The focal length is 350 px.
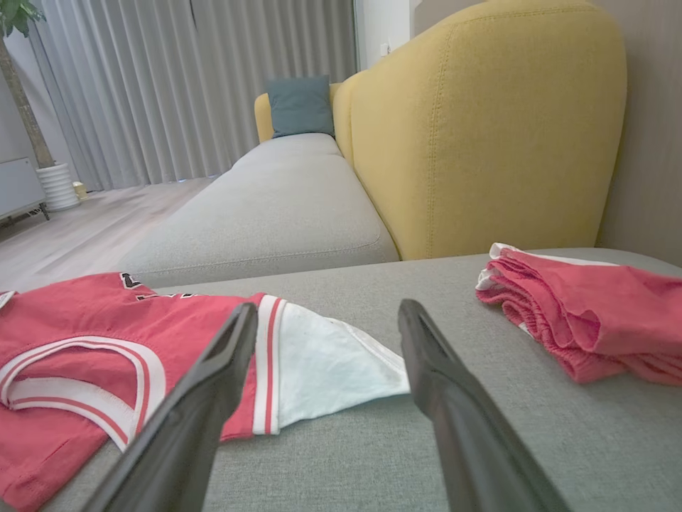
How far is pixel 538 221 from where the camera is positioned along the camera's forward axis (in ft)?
1.867

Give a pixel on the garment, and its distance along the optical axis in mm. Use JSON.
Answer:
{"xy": [82, 313], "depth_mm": 281}

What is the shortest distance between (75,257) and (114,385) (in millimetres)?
1969

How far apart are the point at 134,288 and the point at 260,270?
29.4 cm

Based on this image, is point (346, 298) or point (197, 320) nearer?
point (197, 320)

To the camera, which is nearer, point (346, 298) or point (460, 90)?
point (346, 298)

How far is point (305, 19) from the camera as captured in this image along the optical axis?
332.6 centimetres

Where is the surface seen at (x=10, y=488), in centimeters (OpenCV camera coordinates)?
(-19.6, 13.7, 17.8)

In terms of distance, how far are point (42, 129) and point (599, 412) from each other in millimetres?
4307

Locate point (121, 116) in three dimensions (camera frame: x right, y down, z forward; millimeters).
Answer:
(-2194, -1395, 3453)

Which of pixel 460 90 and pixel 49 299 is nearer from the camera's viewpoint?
pixel 49 299

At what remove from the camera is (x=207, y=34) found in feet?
10.786

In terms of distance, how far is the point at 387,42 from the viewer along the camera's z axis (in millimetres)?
2124

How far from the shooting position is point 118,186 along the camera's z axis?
12.159ft

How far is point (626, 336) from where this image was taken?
8.24 inches

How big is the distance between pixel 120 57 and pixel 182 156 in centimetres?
100.5

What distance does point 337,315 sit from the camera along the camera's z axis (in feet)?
1.101

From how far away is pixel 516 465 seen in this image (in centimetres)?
5.8
